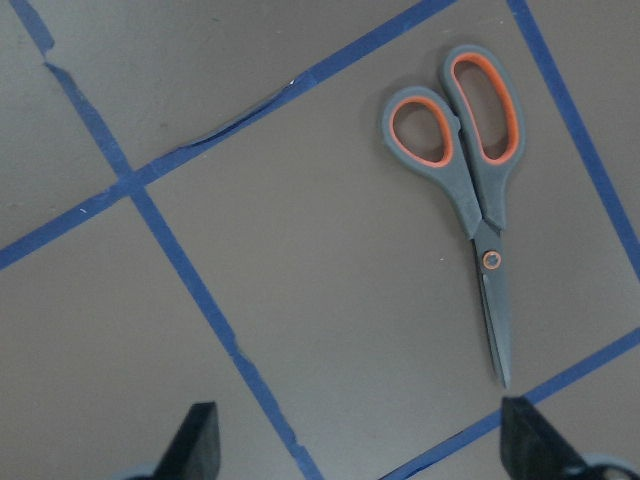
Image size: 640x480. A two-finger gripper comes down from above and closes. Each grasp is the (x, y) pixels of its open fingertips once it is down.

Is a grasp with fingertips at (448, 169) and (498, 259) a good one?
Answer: No

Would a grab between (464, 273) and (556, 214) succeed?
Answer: No

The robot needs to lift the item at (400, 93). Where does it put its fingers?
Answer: [[446, 243], [521, 203]]

